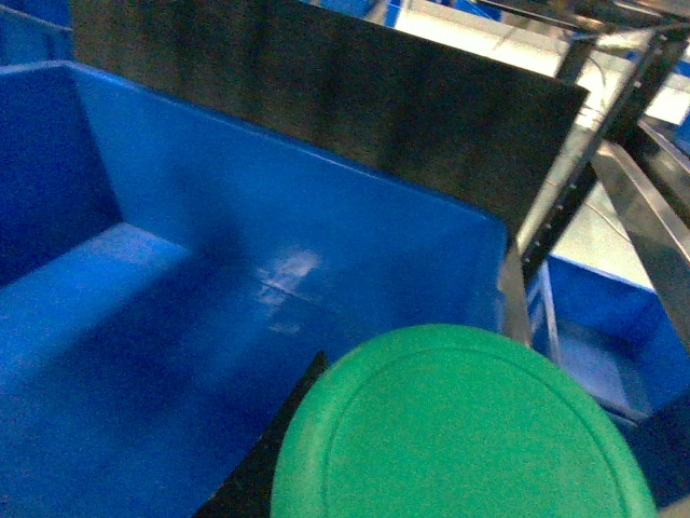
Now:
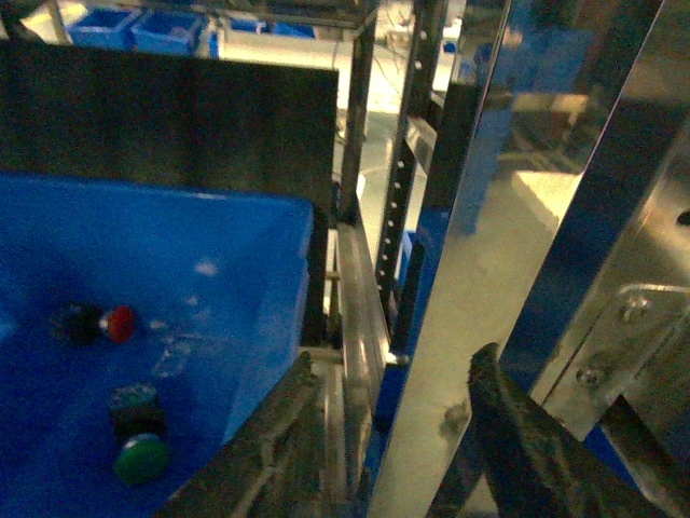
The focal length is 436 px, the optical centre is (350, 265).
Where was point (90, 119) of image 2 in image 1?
[313, 81]
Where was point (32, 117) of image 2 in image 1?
[264, 68]
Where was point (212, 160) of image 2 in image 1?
[416, 150]
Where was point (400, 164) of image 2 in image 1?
[572, 186]
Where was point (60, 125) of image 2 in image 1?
[285, 82]
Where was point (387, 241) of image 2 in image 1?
[527, 260]
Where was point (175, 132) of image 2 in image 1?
[389, 113]
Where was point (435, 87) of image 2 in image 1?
[645, 112]
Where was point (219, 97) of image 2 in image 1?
[447, 89]
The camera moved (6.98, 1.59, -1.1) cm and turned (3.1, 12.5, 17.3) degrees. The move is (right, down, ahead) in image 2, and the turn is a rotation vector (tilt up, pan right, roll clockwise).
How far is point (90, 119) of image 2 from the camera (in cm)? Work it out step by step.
In image 1: (313, 81)
Lens distortion: small
Without the rotation = (313, 81) rotated by (-3.1, -12.5, -17.3) degrees = (164, 133)
Shift in x = 164 − 90 = 74 px
Pixels from centre = 164 − 350 = -186 px
Depth = (focal length × move right − pixels from centre × move ahead) ÷ shift = (436 × 6.98 − (-186) × (-1.1)) ÷ 74 = (3043.28 − 204.6) ÷ 74 = 2838.68 ÷ 74 = 38.4 cm
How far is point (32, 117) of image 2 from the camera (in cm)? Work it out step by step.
In image 1: (264, 68)
Lens distortion: small
Without the rotation = (264, 68) rotated by (-3.1, -12.5, -17.3) degrees = (107, 131)
Shift in x = 107 − 32 = 75 px
Pixels from centre = 107 − 350 = -243 px
Depth = (focal length × move right − pixels from centre × move ahead) ÷ shift = (436 × 6.98 − (-243) × (-1.1)) ÷ 75 = (3043.28 − 267.3) ÷ 75 = 2775.98 ÷ 75 = 37.0 cm
